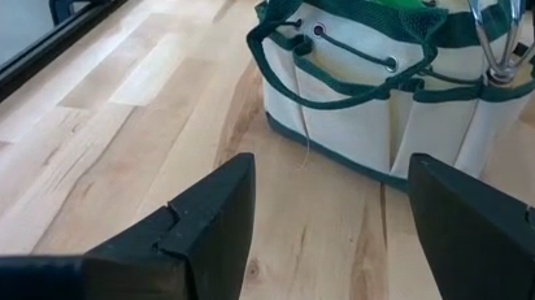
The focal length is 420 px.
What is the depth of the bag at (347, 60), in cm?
27.4
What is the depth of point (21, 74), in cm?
42.9
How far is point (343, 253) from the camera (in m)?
0.279
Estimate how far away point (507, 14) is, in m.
0.229
